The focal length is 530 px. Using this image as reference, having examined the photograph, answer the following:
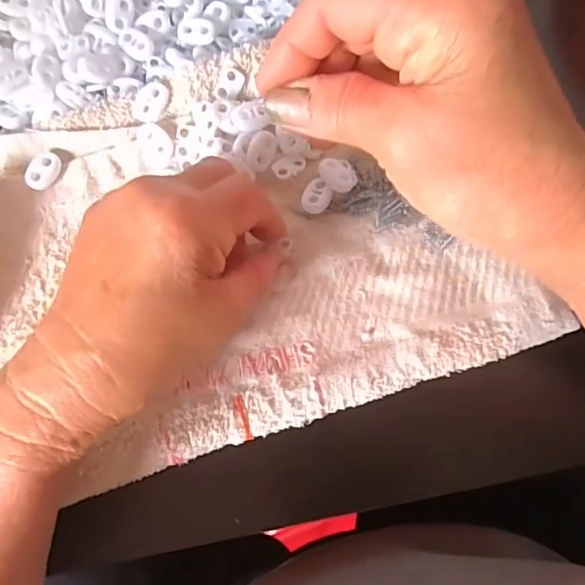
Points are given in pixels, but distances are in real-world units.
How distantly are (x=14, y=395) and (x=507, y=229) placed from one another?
0.585 ft

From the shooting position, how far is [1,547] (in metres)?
0.19

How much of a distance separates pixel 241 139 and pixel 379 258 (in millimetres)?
98

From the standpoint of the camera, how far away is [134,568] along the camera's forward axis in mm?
413

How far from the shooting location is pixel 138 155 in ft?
0.96

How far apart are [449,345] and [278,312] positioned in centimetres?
8.5

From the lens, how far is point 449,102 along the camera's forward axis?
15.3 cm

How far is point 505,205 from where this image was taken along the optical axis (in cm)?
16.3

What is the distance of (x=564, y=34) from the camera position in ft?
1.16

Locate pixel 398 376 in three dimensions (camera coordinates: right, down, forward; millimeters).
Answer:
(51, 40, 254)

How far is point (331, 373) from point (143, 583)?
0.28m

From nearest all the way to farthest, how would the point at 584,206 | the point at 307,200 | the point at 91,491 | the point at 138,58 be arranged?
1. the point at 584,206
2. the point at 91,491
3. the point at 307,200
4. the point at 138,58

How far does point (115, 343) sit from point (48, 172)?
15.3 centimetres

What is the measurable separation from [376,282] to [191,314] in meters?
0.11

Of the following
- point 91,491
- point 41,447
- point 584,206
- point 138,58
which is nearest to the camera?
point 584,206

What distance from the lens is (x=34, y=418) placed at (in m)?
0.19

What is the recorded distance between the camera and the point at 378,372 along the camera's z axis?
25.3 cm

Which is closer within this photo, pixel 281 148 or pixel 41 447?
pixel 41 447

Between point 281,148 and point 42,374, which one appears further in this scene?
point 281,148

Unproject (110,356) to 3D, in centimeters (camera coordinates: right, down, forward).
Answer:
(-6.4, 2.3, 18.8)

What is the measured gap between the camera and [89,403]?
188 millimetres

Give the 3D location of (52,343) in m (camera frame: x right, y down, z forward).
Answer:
(-0.086, 0.018, 0.191)

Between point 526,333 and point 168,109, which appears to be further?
point 168,109
